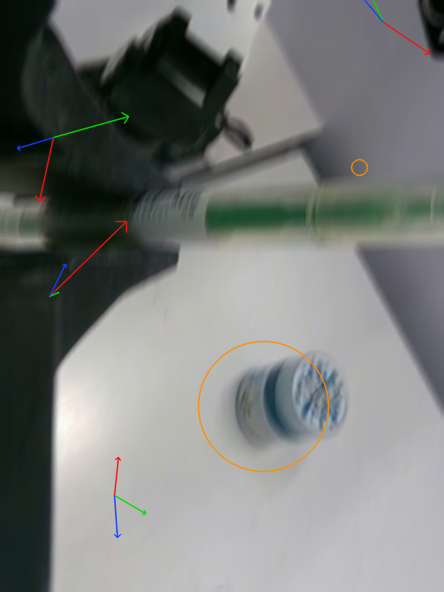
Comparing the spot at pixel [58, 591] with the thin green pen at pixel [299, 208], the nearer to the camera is the thin green pen at pixel [299, 208].
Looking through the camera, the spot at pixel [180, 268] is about 0.536 m away.
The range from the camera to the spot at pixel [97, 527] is 0.431 m.
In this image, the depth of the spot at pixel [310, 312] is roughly 0.615 m.
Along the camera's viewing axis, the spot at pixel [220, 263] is 0.564 m out.
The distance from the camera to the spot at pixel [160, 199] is 0.115 m.
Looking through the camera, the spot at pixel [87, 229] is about 0.124 m away.
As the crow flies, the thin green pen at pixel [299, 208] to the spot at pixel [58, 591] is 0.387 m.
